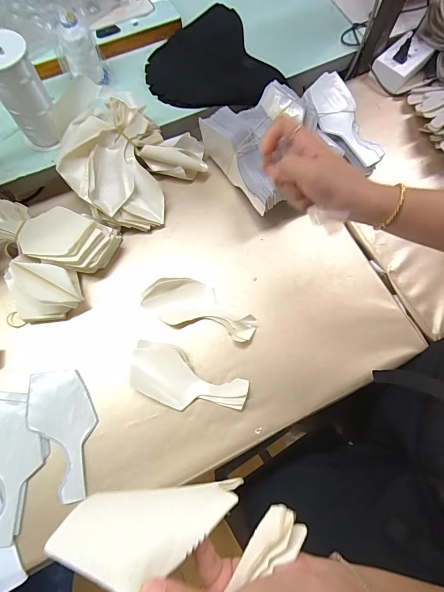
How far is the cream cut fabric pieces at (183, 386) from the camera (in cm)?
51.9
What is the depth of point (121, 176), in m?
0.544
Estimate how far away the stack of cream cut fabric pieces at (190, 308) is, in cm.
55.1
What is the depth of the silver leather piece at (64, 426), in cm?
49.9
